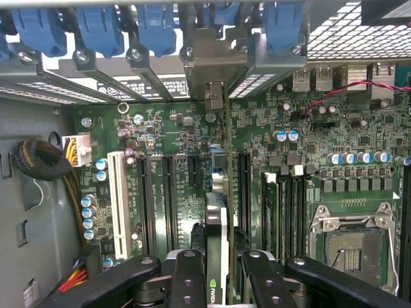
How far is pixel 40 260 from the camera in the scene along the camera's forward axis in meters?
0.166

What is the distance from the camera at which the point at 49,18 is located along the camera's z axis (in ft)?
0.262

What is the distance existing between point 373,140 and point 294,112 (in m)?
0.073

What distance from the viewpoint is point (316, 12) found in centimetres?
9.5

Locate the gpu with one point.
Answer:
(216,221)

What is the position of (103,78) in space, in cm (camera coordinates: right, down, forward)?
(-4.5, -3.5, 11.2)

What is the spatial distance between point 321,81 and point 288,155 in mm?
62

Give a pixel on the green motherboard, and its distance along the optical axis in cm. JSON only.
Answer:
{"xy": [334, 129], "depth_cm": 21.0}

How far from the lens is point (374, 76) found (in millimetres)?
178

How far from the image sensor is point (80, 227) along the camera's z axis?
0.684 ft

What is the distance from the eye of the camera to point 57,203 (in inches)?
7.40

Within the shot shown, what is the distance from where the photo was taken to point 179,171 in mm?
210

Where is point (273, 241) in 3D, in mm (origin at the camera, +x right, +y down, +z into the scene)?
(58, 72, 214)

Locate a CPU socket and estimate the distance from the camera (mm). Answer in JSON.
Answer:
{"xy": [351, 248], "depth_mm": 219}

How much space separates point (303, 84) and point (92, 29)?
15.7 centimetres

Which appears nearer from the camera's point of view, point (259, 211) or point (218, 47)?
point (218, 47)

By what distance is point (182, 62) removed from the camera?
0.321 ft

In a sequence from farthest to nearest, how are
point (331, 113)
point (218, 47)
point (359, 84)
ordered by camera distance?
point (331, 113) → point (359, 84) → point (218, 47)
